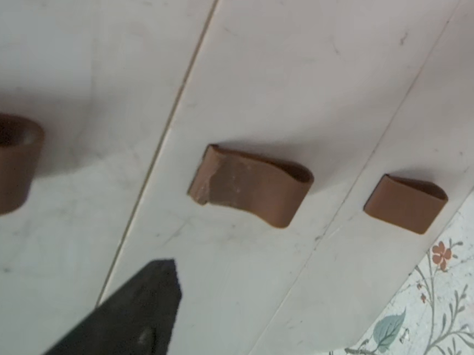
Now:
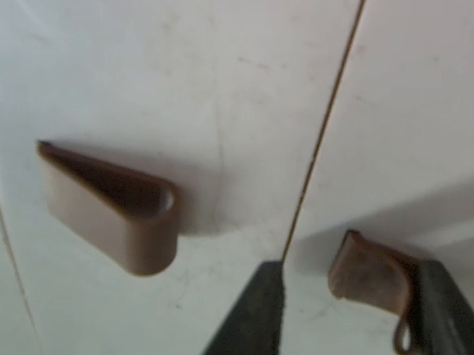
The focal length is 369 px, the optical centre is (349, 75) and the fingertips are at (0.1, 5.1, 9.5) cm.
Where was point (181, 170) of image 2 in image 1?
[43, 105]
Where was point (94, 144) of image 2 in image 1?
out of view
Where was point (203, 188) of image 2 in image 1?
[67, 122]
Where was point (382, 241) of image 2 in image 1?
[236, 148]
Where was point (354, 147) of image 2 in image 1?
[220, 71]
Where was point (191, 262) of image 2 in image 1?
[37, 208]
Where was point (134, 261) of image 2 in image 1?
out of view
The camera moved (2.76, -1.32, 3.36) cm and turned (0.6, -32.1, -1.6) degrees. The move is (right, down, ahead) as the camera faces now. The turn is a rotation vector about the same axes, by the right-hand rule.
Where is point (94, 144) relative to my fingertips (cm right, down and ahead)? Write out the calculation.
Match in image 1: out of view, so can't triangulate
Depth: about 8.7 cm
Right of the camera = (x - centre x) * depth / focal length = (94 - 349) * 8.7 / 369 = -6.0 cm
Down from the camera = (y - centre y) * depth / focal length = (144 - 75) * 8.7 / 369 = 1.6 cm
Offset = (right, down, depth) - fingertips = (-6.0, 1.6, 8.7) - (0.1, 5.1, 9.5) = (-6.1, -3.5, -0.8) cm
Is that point where the fingertips would close? no
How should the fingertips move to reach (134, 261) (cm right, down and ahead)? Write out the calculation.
Match in image 1: out of view, so can't triangulate
Depth: about 8.7 cm
Right of the camera: about -5.1 cm
Down from the camera: about 4.1 cm
Offset = (right, down, depth) - fingertips = (-5.1, 4.1, 8.7) - (0.1, 5.1, 9.5) = (-5.2, -1.0, -0.8) cm
Is that point where the fingertips would close? no
